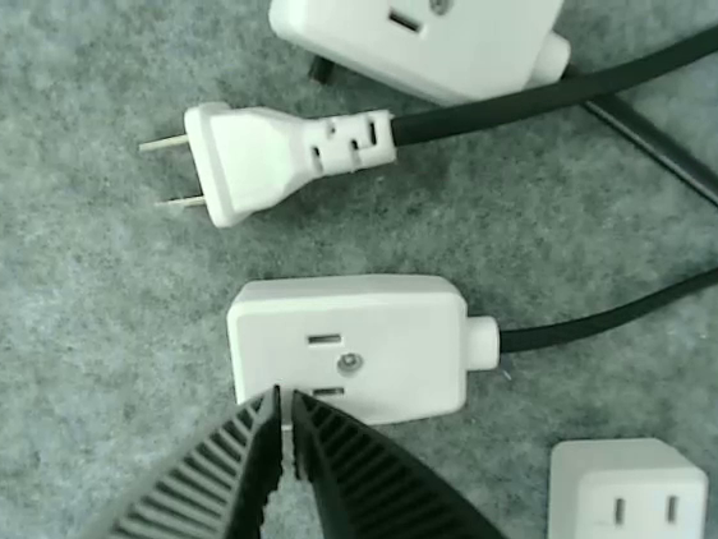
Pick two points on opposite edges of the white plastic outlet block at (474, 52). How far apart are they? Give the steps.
Real size ~ 5.2 cm
Opposite edges: (312, 52), (570, 52)
Size in the image = 570 - 312 = 258 px
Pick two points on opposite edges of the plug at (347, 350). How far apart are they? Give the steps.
Real size ~ 5.7 cm
Opposite edges: (231, 356), (498, 343)
Size in the image = sqrt((498 - 231)**2 + (356 - 343)**2) = 267 px
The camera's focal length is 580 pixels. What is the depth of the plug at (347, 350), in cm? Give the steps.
Depth = focal length * real size / size in the image = 580 * 5.7 / 267 = 12.4 cm
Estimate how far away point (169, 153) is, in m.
0.127
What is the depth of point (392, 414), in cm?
12.3
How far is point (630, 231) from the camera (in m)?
0.135
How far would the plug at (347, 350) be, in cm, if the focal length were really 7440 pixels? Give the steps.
Depth = focal length * real size / size in the image = 7440 * 5.7 / 267 = 158.8 cm
